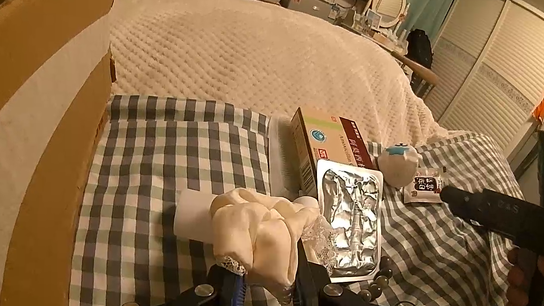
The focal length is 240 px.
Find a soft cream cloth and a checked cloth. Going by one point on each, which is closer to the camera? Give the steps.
Soft cream cloth: at (257, 230), depth: about 9.6 cm
Checked cloth: at (158, 148), depth: about 18.1 cm
Compare the depths: 9.6 < 18.1
Closer: soft cream cloth
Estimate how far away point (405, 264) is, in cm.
18.8
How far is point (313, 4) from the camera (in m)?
1.387
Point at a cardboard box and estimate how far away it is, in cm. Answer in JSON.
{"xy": [326, 135], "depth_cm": 22.5}
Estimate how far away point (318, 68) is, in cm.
32.1
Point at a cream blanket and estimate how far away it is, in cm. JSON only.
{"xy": [260, 56], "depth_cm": 27.5}
